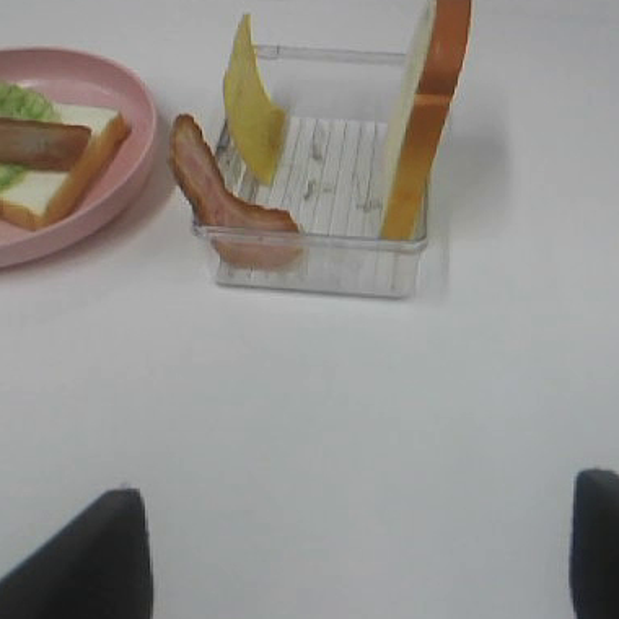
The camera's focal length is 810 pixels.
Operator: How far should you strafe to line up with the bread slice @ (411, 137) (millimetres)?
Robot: 40 mm to the right
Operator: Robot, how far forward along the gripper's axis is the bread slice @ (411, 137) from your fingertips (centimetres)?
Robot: 34.4 cm
